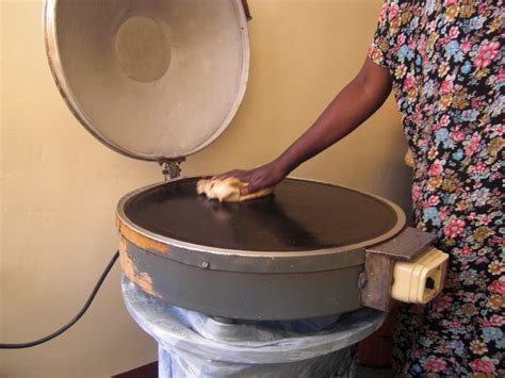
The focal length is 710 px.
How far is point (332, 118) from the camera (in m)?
1.83
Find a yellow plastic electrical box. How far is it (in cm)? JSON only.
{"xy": [420, 277], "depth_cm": 140.3}
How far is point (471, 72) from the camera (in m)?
1.55
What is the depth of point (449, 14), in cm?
157.3
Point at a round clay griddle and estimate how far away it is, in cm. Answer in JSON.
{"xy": [254, 248], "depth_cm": 144.5}
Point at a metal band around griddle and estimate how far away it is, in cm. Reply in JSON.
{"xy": [249, 256], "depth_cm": 139.2}
